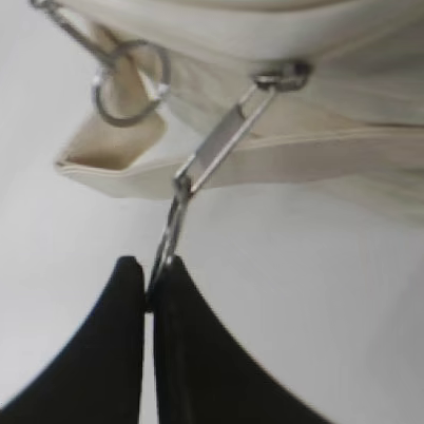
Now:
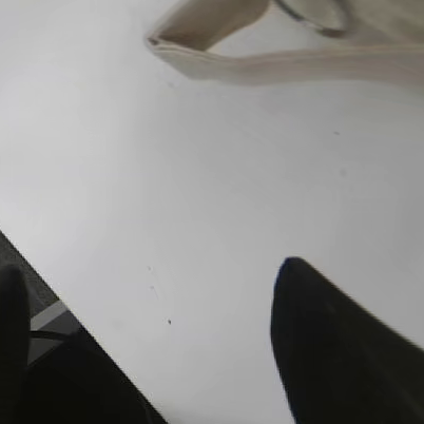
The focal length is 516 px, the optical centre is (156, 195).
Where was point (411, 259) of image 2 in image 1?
[398, 304]
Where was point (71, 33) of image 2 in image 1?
[17, 66]
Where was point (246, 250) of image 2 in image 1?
hidden
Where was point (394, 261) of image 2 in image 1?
[376, 306]
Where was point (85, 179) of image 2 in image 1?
[24, 223]
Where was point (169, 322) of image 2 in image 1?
hidden
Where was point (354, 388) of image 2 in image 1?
on the gripper
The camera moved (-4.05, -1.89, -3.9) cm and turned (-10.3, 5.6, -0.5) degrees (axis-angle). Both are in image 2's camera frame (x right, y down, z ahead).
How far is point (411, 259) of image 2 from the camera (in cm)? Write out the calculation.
Same point in image 1: (398, 304)
Lens distortion: small
With the camera's turn undone = (398, 304) rotated by (10.3, -5.6, 0.5) degrees = (334, 209)
Shift in x = 334 - 411 = -77 px
Pixels from centre = 334 - 156 = 178 px
Depth = (focal length * move right - pixels from centre * move ahead) / shift = (516 * (-4.05) - 178 * (-3.9)) / (-77) = (-2089.8 - (-694.2)) / (-77) = -1395.6 / (-77) = 18.1 cm
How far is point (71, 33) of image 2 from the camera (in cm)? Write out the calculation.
Same point in image 1: (17, 66)
Lens distortion: small
With the camera's turn undone = (17, 66) rotated by (10.3, -5.6, 0.5) degrees = (-49, -46)
Shift in x = -49 - 71 = -120 px
Pixels from centre = -49 - 156 = -205 px
Depth = (focal length * move right - pixels from centre * move ahead) / shift = (516 * (-4.05) - (-205) * (-3.9)) / (-120) = (-2089.8 - 799.5) / (-120) = -2889.3 / (-120) = 24.1 cm
